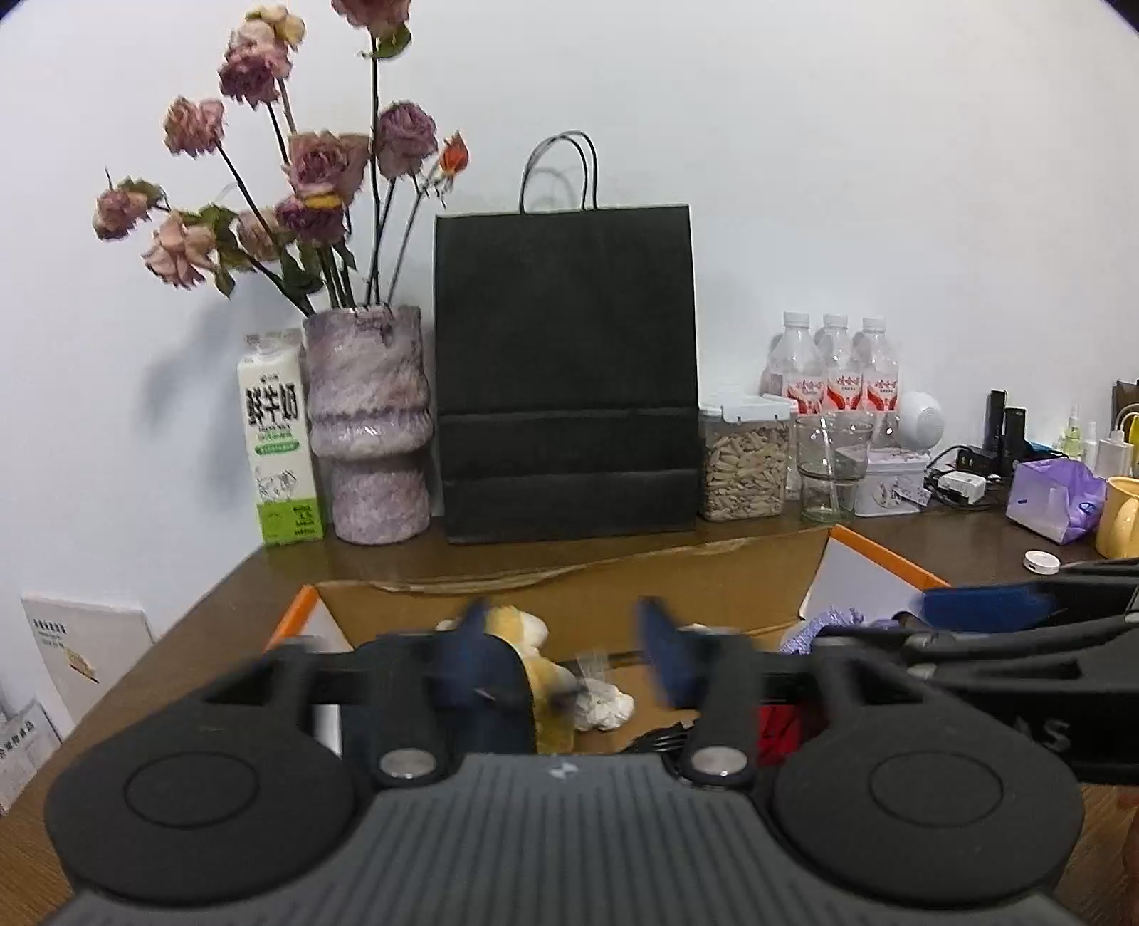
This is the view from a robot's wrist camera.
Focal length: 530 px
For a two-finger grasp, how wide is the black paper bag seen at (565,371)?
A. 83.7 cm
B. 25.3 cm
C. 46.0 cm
B

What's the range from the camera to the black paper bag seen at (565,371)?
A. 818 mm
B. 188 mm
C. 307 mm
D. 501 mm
D

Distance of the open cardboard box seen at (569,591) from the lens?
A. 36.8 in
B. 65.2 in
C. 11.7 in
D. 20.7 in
C

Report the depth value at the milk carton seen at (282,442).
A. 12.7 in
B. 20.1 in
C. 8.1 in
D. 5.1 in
B

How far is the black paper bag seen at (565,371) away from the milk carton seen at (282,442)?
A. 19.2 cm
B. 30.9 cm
B

